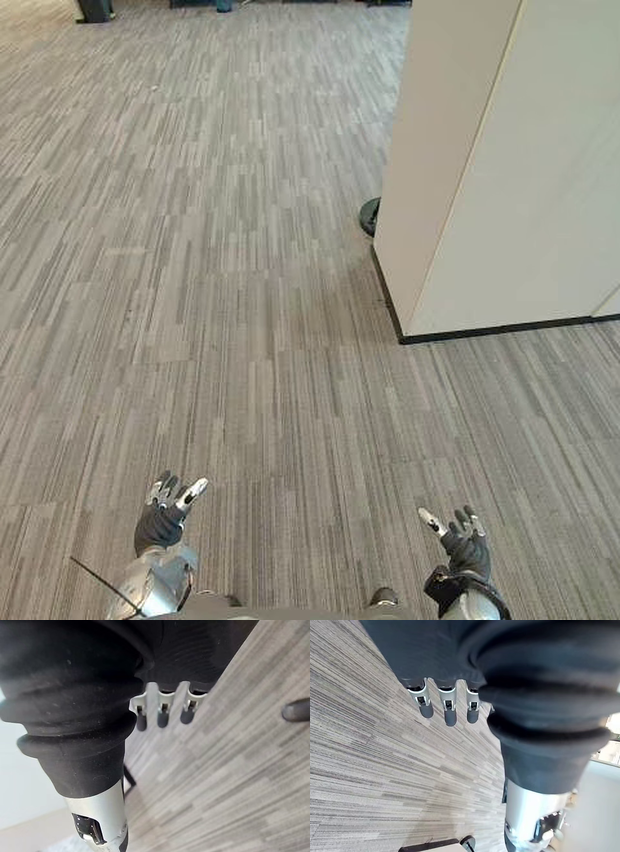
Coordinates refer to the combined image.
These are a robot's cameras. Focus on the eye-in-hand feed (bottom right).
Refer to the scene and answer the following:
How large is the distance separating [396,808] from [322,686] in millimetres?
575

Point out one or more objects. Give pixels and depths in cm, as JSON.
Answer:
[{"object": "dark ribbed cover", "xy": [542, 692], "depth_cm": 4.8}]

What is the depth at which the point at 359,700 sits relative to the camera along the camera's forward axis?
0.492m

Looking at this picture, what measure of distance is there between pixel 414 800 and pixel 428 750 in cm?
28.2

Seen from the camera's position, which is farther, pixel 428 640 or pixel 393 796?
pixel 393 796

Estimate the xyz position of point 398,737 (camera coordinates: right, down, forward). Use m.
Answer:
(-0.301, -0.018, 0.627)

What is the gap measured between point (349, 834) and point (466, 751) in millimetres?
692

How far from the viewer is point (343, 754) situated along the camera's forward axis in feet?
1.651

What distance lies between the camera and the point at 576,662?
0.045 m

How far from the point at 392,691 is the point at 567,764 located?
0.632 meters

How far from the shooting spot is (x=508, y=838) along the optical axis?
0.111 meters

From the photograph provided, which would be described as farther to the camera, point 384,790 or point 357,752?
point 384,790

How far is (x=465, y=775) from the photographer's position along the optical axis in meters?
1.044

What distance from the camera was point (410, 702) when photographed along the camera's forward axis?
0.619 meters

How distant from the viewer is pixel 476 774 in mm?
1144

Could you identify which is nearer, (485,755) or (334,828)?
(334,828)

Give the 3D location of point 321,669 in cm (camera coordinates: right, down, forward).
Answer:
(-41.9, -20.7, 40.3)

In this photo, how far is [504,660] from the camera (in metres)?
0.052
